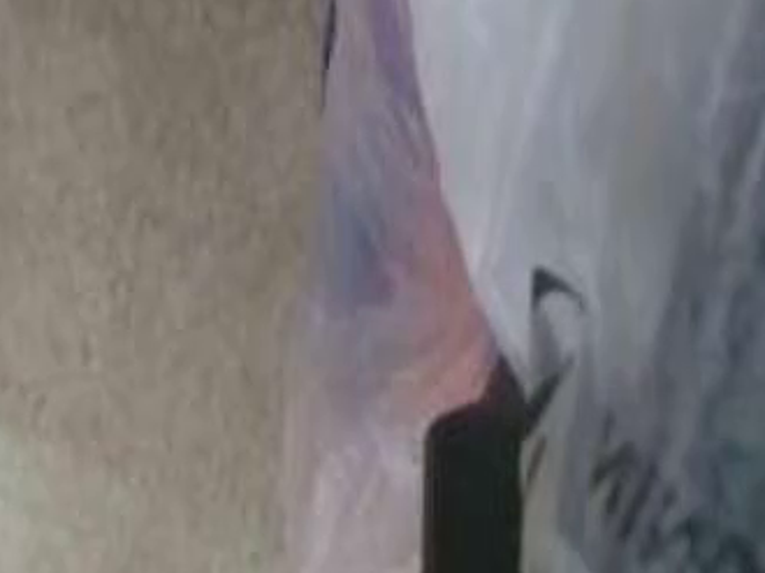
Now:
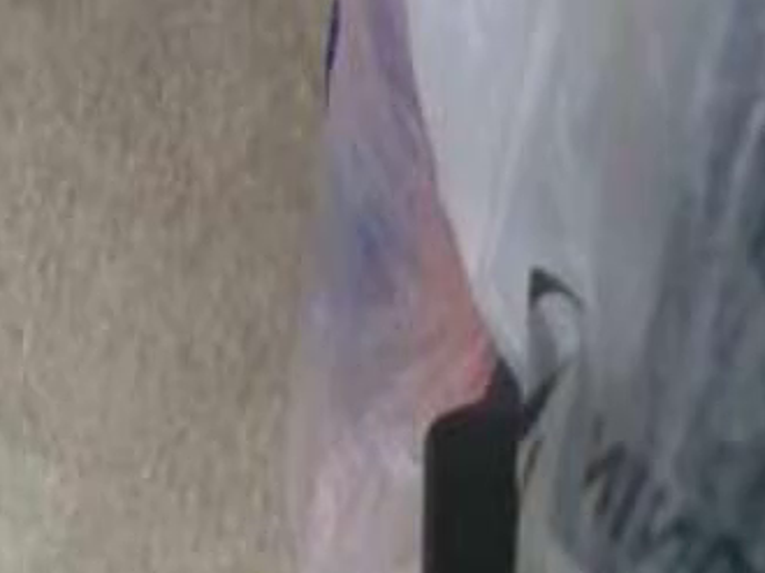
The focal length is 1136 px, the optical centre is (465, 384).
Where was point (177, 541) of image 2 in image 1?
[236, 556]
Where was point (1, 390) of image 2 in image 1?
[70, 406]
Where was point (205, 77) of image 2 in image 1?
[271, 108]
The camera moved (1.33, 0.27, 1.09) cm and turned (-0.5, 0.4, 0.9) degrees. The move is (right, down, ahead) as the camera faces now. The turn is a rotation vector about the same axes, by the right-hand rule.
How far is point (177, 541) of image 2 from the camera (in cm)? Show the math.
Same point in image 1: (236, 556)
Lens distortion: small, but non-square pixels can throw off triangulation
Depth by eye ≈ 33.5 cm
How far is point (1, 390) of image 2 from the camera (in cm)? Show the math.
Same point in image 1: (70, 406)
Lens distortion: small
Without the rotation = (70, 406) rotated by (0.5, -0.4, -0.9) degrees = (61, 402)
Shift in x = 61 − 1 = 60 px
Pixels from centre = 61 − 465 = -404 px
Depth = (focal length × move right − pixels from centre × move ahead) ÷ shift = (1136 × 1.33 − (-404) × 1.09) ÷ 60 = (1510.88 − (-440.36)) ÷ 60 = 1951.24 ÷ 60 = 32.5 cm
